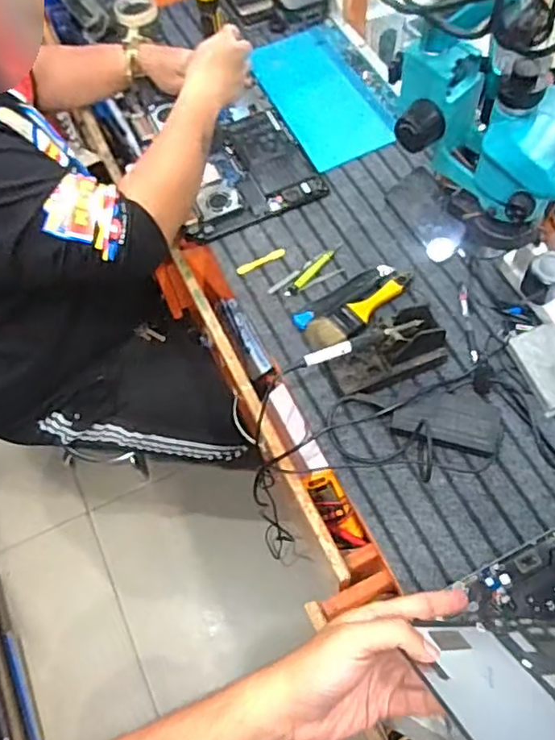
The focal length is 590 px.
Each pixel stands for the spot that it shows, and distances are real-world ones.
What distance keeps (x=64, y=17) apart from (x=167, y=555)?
1.338 meters

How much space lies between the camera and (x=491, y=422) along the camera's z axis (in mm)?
780

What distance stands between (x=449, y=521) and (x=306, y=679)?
430 mm

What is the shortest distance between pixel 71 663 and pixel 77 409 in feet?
2.476

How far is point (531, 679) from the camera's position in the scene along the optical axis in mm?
380

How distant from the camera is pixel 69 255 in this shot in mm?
848

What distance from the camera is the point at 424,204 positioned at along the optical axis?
0.985m

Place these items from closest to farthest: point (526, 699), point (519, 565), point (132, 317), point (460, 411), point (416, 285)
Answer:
1. point (526, 699)
2. point (519, 565)
3. point (460, 411)
4. point (416, 285)
5. point (132, 317)

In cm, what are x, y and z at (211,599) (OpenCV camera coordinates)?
(-16.8, 59.1, 149.3)

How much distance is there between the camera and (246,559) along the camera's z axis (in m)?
1.516

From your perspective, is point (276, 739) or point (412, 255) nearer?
point (276, 739)

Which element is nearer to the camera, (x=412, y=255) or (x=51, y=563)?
(x=412, y=255)

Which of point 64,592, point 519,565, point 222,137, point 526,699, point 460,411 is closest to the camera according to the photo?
point 526,699

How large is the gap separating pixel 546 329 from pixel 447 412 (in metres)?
0.194

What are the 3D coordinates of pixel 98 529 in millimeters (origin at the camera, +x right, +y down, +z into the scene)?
(-475, 427, 1579)

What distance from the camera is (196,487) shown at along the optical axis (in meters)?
1.597

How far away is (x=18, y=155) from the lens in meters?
0.820

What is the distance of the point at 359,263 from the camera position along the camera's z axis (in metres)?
0.959

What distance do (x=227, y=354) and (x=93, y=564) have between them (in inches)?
36.69

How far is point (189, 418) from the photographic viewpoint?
110.2 cm

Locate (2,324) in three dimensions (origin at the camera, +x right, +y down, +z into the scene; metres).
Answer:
(-0.426, -0.068, 0.953)

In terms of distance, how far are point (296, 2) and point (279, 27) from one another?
53 mm

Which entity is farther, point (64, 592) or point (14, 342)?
point (64, 592)
